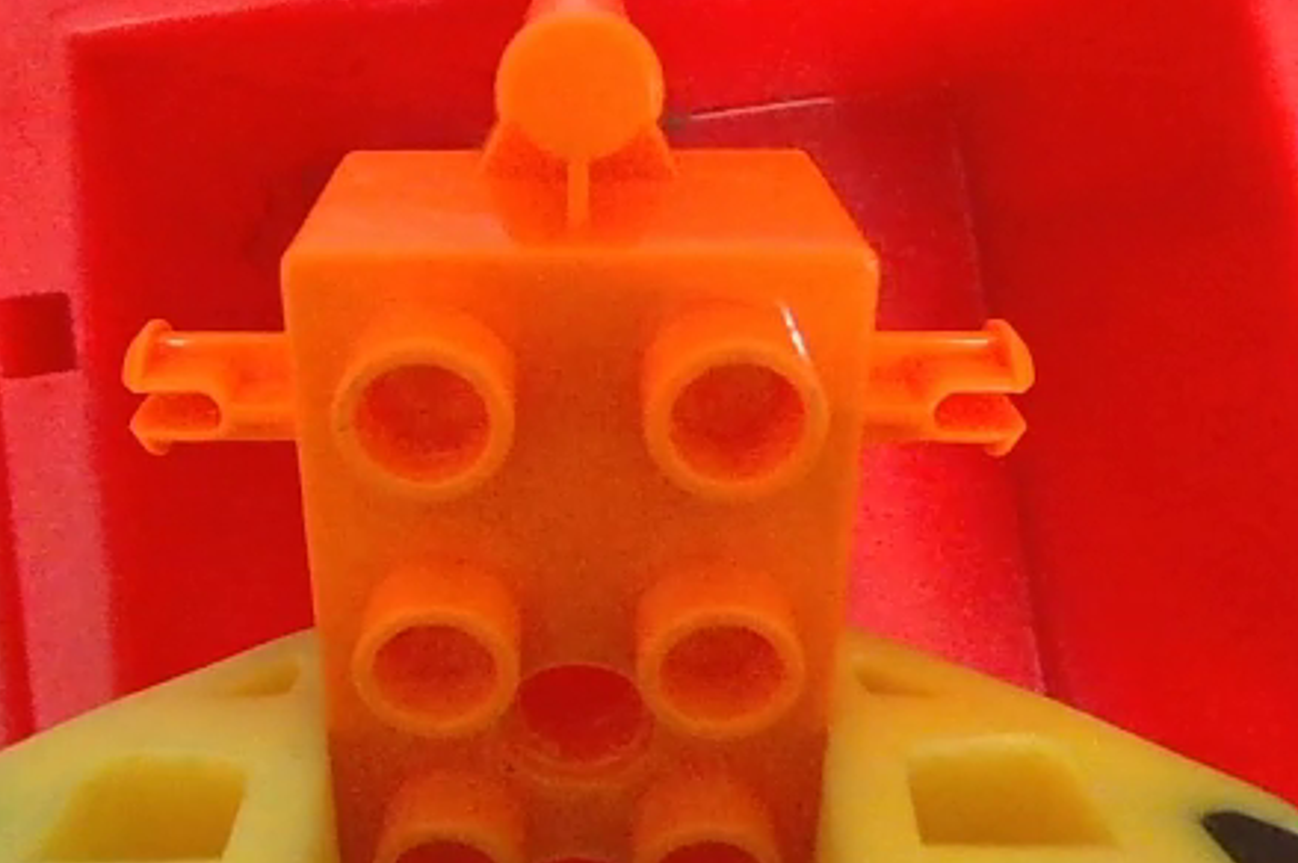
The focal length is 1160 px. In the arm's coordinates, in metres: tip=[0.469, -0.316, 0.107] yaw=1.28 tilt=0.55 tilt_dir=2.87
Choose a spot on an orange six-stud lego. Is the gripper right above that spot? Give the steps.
Orange six-stud lego: at (583, 438)
Spot straight below the gripper: (568, 698)
Error right in the picture ≈ 0.001 m
Error up in the picture ≈ 0.022 m
Picture right, in the arm's axes = (cos(yaw), sin(yaw)) = (cos(1.28), sin(1.28)) = (0.287, 0.958)
Picture up, in the arm's axes = (-sin(yaw), cos(yaw)) = (-0.958, 0.287)
Move = error right · picture right + error up · picture up = 0.001 · (0.287, 0.958) + 0.022 · (-0.958, 0.287) = (-0.021, 0.007) m
New position = tip + move = (0.469, -0.316) + (-0.021, 0.007) = (0.448, -0.309) m
Distance to move = √((-0.021)² + 0.007²) = 0.022 m
Lined up (within 0.02 m)? 0.022 ≥ 0.02, so no
